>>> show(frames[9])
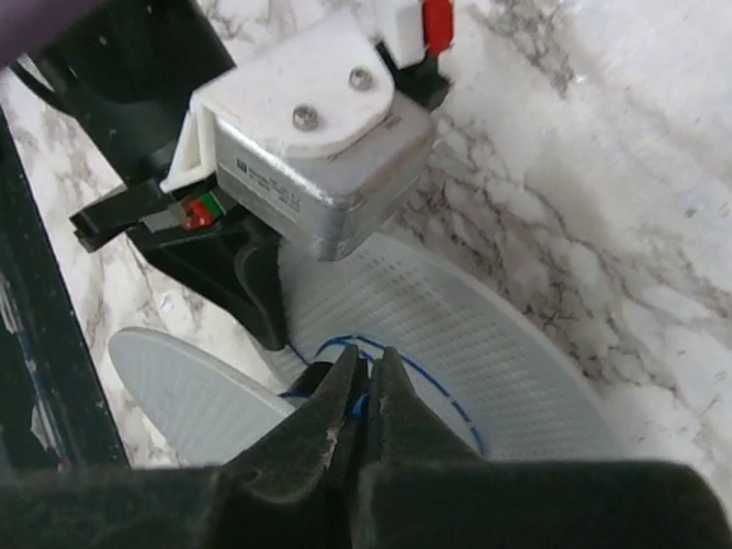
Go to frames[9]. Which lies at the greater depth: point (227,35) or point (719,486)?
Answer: point (227,35)
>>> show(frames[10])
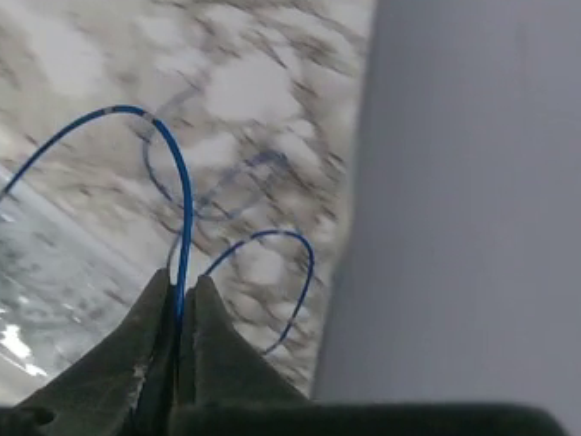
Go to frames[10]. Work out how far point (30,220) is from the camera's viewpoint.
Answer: about 30.9 centimetres
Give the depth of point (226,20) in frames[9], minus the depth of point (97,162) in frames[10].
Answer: 6.4 centimetres
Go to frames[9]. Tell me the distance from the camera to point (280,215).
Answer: about 14.2 centimetres
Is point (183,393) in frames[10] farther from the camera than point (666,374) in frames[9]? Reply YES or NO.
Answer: NO
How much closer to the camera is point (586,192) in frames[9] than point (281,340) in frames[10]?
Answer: 10.8 centimetres
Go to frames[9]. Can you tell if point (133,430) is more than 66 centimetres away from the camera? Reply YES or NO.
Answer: NO
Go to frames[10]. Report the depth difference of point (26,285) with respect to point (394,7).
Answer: about -11.7 centimetres
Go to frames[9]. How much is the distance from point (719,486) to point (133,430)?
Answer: about 37.2 centimetres
